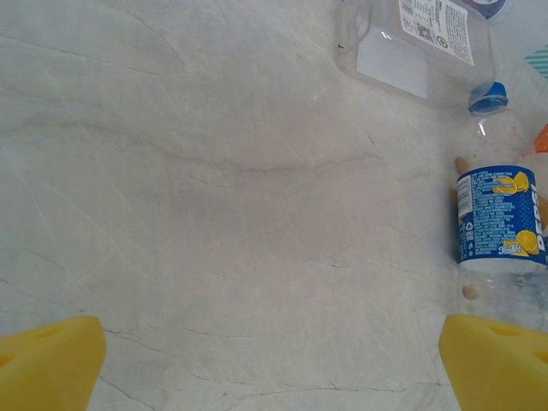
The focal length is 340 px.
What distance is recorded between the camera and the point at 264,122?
244mm

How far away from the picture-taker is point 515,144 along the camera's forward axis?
1.132 ft

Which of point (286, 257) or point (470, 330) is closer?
point (470, 330)

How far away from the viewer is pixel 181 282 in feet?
0.638

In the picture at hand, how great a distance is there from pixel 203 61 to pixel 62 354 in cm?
20.9

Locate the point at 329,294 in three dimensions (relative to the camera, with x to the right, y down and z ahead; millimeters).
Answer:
(42, 61, 234)

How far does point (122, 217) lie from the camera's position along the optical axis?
18.9 cm

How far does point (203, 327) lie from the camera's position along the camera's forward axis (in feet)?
0.636

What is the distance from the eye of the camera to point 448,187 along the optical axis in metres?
0.315

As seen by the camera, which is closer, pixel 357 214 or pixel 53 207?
pixel 53 207

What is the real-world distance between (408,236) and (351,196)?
63mm

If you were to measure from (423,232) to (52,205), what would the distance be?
0.271 metres

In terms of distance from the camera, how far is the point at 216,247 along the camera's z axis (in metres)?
0.208

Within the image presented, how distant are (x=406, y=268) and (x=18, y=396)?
0.260m

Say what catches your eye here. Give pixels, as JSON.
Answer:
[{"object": "white label", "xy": [392, 64]}]

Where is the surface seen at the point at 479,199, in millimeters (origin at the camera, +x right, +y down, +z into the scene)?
(173, -5, 273)

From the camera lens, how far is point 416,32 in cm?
25.9
